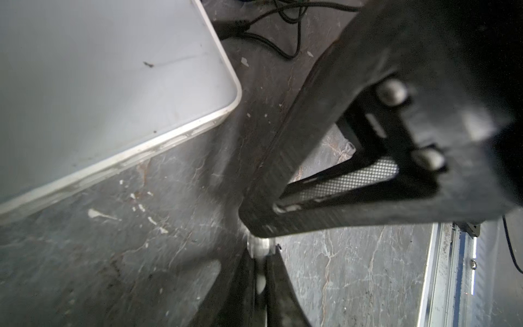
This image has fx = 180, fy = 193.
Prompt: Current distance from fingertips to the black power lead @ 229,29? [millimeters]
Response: 115 mm

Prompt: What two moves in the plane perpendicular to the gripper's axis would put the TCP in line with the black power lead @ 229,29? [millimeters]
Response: 15 mm left, 100 mm up

